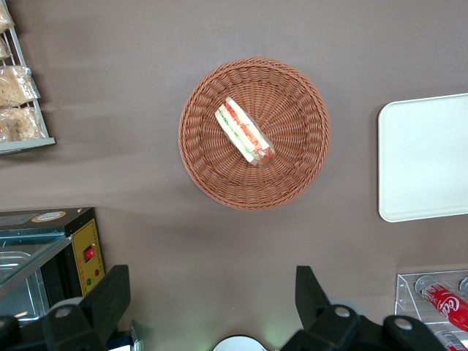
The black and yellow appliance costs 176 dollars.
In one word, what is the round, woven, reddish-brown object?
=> Basket
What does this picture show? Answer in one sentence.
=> A grey surface holds a wrapped sandwich in a round wicker basket, with a white tray, red-labelled bottles in a clear bin, a black and yellow appliance and a rack of bagged food around it, and black gripper parts at the bottom edge.
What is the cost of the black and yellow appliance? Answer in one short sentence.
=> It costs 176 dollars.
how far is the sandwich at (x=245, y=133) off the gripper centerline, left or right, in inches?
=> 1.2 inches right
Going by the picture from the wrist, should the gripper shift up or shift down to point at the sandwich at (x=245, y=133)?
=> Up
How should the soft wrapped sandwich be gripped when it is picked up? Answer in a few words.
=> Gently, without squashing it
